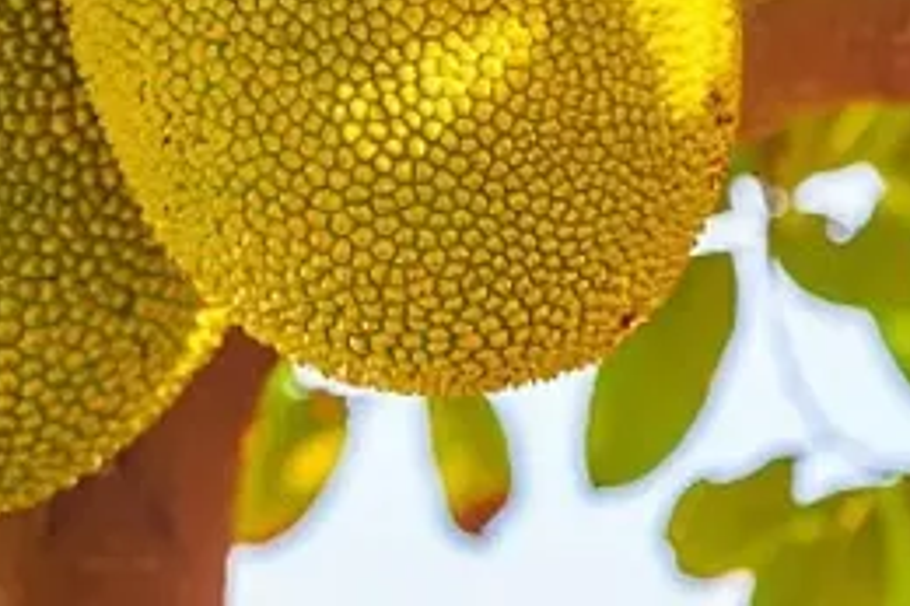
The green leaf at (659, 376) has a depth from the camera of 5 ft.
